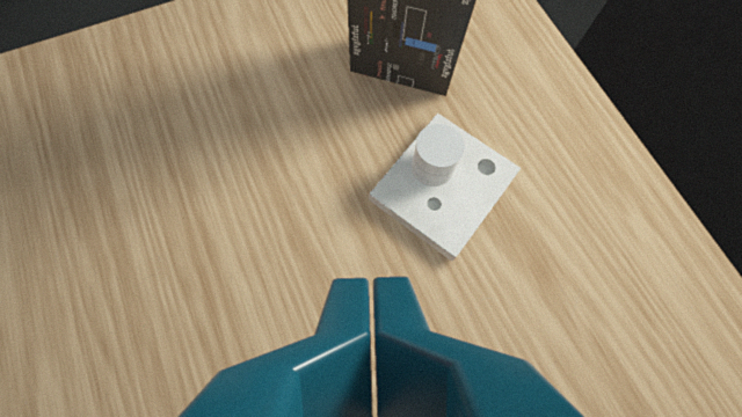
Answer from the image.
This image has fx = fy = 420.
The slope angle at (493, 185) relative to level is 0°.
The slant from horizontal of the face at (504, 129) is 0°.
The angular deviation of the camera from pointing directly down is 20°.
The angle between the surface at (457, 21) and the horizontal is 90°.
